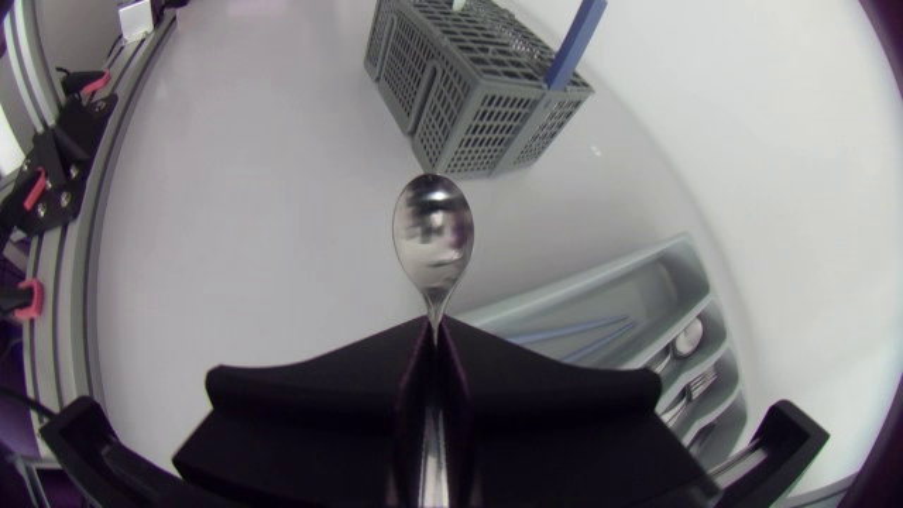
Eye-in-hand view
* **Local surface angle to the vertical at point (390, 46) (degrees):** 2°
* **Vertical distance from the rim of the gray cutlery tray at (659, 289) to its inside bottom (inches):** 2.1 inches
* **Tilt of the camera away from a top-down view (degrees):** 34°
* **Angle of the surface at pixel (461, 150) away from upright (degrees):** 1°
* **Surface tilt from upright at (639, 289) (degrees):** 89°
